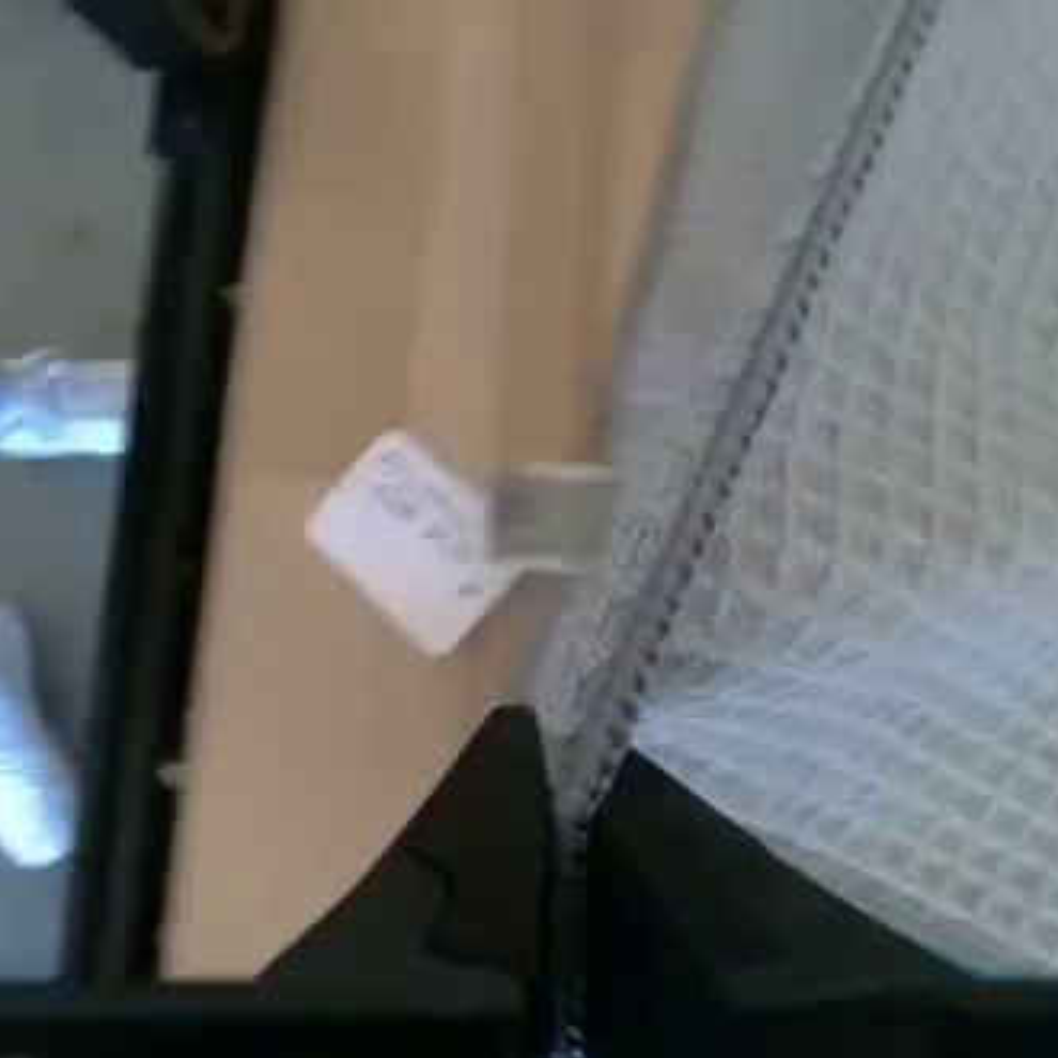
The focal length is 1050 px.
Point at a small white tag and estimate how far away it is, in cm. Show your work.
Position in the image: (399, 527)
Edges: (347, 474), (488, 606)
Apparent size = √((488 − 347)² + (606 − 474)²) = 193 px
Actual size ≈ 4.9 cm
Distance from the camera = focal length × actual size / apparent size = 1050 × 4.9 / 193 = 26.7 cm
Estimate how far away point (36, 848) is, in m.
1.105
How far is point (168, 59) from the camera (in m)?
0.267
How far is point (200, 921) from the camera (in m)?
0.261
